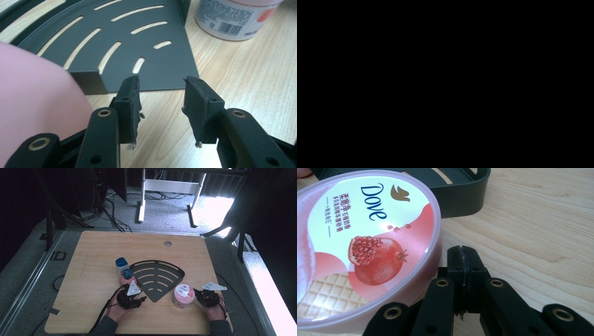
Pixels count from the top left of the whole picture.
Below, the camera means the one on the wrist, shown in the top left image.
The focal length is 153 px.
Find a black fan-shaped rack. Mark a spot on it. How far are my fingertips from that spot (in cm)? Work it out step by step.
Where the fingertips would meet: at (161, 94), depth: about 11.4 cm
Black fan-shaped rack: at (140, 39), depth: about 20.0 cm
Ahead = object depth - fingertip depth = 20.0 - 11.4 = 8.6 cm
Right of the fingertips: about -2.0 cm
Down from the fingertips: about -6.7 cm
Distance = sqrt(ahead^2 + right^2 + down^2) = sqrt(8.6^2 + (-2.0)^2 + (-6.7)^2) = 11.1 cm
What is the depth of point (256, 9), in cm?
16.4
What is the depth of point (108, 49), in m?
0.19
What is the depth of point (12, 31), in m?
0.21
